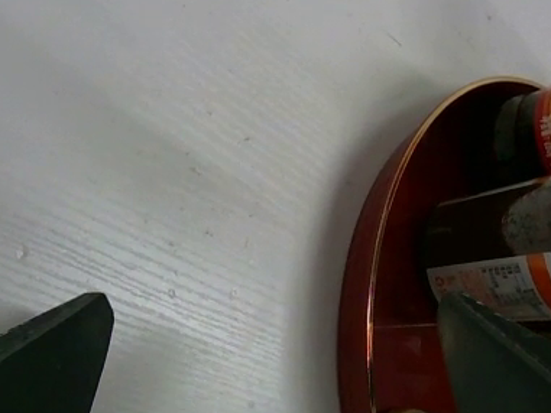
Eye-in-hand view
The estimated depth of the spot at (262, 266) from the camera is 215 mm.
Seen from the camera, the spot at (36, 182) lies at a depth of 173 mm.
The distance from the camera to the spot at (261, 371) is 205 mm.
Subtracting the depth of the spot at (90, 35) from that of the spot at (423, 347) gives 62 mm.
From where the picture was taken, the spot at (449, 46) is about 319 mm away.
